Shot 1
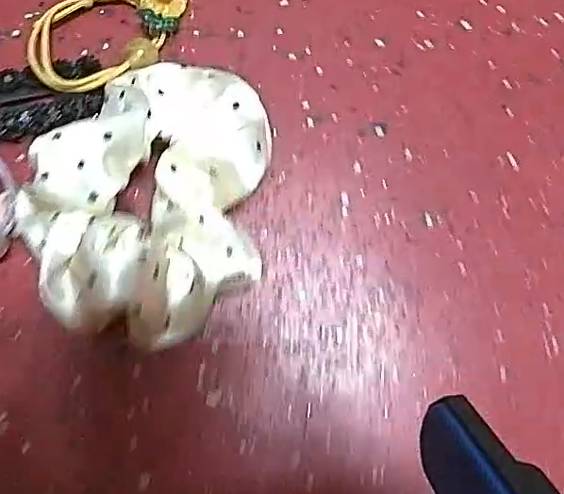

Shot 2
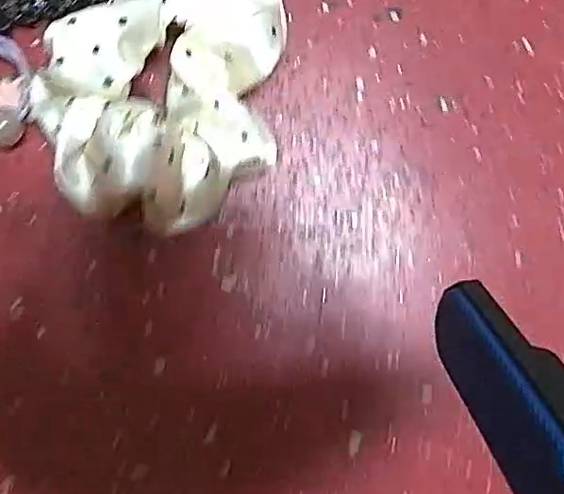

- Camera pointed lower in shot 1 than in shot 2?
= no
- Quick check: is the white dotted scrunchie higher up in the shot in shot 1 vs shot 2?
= no
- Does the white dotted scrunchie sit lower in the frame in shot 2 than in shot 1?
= no
